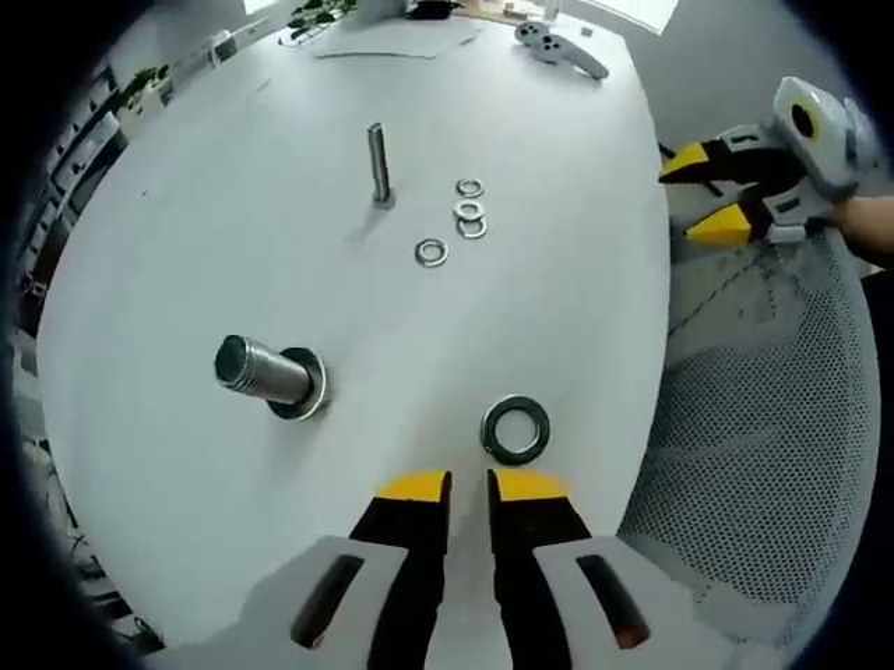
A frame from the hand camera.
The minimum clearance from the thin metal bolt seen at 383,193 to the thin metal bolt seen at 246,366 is 114 mm.
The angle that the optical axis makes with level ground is 73 degrees.
